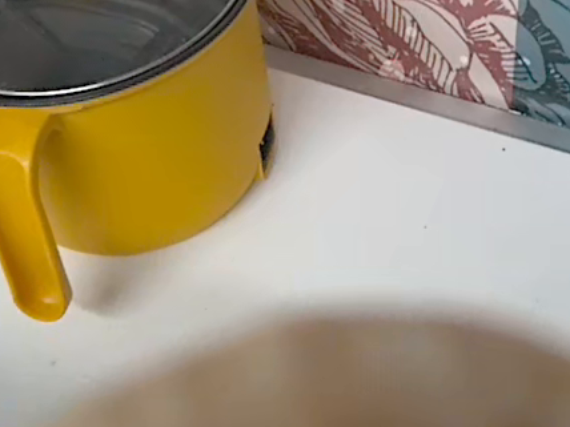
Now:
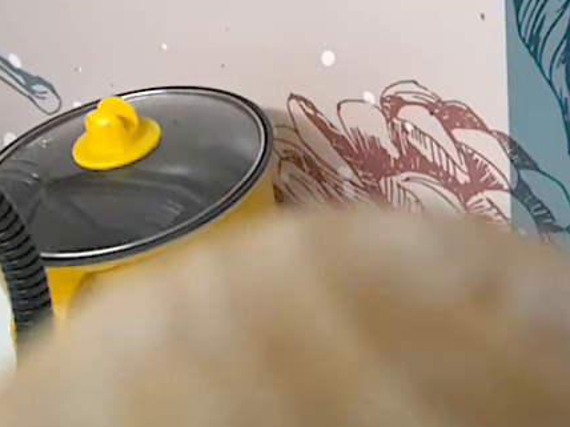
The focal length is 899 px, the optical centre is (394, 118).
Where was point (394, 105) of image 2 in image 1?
out of view
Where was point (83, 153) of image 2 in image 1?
out of view
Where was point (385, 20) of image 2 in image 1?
out of view
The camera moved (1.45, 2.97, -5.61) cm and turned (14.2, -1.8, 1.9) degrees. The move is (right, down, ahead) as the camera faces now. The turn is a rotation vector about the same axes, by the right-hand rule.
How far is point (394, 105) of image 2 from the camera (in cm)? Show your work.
Same point in image 1: out of view, so can't triangulate
Estimated depth: about 60.0 cm
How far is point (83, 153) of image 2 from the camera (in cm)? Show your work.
Same point in image 1: out of view, so can't triangulate
Estimated depth: about 50.1 cm
